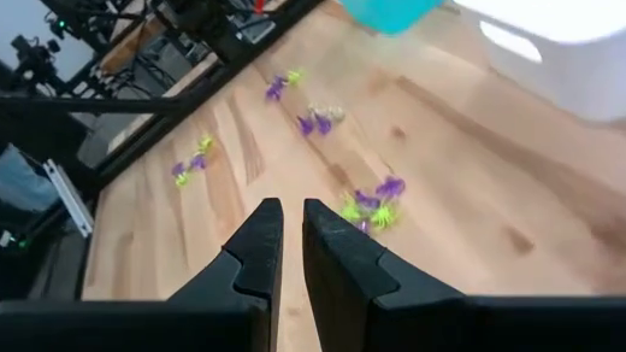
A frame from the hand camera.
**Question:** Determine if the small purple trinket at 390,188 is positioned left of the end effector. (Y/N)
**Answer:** N.

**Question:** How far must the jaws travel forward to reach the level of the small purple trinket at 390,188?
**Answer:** 20.0 cm.

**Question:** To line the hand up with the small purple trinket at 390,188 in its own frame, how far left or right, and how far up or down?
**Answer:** 9.7 cm to the right and 8.5 cm down.

